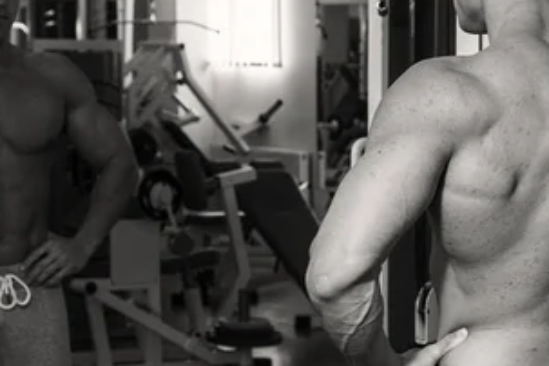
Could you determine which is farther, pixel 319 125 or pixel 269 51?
pixel 269 51

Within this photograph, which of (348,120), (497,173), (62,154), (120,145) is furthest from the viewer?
(348,120)

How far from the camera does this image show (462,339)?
1.94 metres

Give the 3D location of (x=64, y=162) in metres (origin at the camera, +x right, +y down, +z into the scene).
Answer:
(-0.89, -0.09, 6.81)

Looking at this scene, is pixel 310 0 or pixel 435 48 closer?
pixel 435 48

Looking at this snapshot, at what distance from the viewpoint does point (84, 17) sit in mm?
13559

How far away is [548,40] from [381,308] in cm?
38

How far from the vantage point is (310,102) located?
43.0ft

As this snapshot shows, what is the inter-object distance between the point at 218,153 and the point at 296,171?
2299 millimetres

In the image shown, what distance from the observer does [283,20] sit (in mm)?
13408

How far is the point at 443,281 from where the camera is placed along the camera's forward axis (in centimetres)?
199

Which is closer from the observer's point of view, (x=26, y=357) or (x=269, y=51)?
(x=26, y=357)

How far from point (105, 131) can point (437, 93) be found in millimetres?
1719

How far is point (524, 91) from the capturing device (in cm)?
188

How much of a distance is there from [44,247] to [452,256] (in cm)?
146

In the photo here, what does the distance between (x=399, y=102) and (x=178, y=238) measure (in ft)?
16.9

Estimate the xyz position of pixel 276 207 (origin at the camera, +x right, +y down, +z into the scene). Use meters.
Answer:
(0.01, 0.10, 6.80)

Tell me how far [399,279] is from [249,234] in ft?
21.0

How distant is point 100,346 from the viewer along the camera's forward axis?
6782mm

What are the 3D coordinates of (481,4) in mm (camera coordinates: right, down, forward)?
(251, -217, 1965)

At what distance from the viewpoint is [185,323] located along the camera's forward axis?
308 inches

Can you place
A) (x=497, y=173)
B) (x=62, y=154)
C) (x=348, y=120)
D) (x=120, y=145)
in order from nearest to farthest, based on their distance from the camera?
(x=497, y=173) < (x=120, y=145) < (x=62, y=154) < (x=348, y=120)

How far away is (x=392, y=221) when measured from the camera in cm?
183
